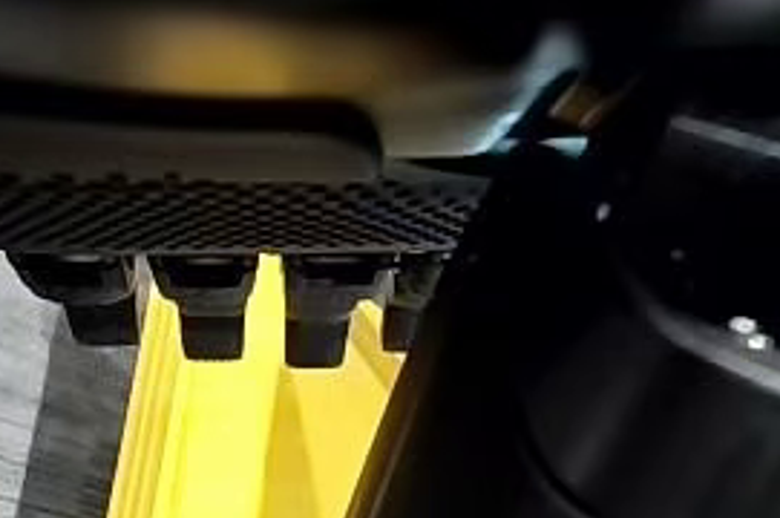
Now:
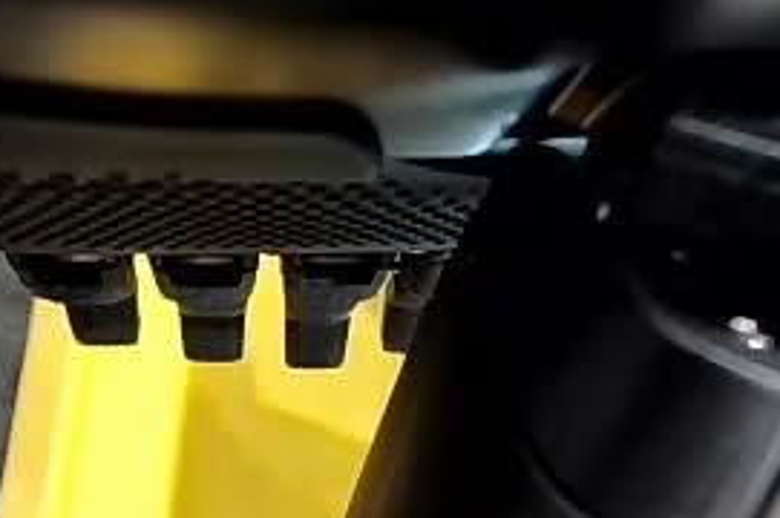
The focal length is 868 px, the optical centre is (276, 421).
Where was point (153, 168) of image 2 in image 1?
on the gripper
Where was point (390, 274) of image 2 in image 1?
on the gripper
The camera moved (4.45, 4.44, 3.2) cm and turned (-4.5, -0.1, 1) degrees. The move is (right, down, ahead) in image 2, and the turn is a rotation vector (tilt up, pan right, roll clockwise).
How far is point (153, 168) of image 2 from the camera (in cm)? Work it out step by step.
Match in image 1: it moves with the camera, so can't triangulate
Estimated depth ~ 7.1 cm
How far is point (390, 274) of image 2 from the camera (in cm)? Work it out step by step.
Match in image 1: it moves with the camera, so can't triangulate
Estimated depth ~ 15.1 cm
